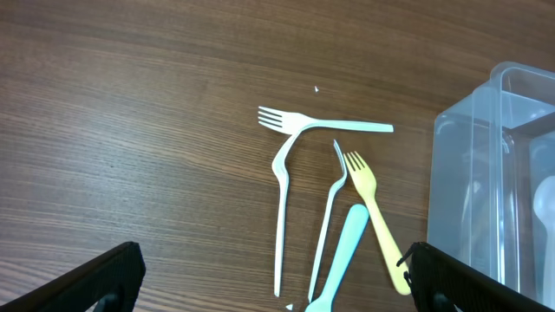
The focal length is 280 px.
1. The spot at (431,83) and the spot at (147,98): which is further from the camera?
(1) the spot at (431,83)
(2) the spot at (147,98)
1
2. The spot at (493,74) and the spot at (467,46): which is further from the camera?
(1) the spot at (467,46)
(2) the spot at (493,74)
1
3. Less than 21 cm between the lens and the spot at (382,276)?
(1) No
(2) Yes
1
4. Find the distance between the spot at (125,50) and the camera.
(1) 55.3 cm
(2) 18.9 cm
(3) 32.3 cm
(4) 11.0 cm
3
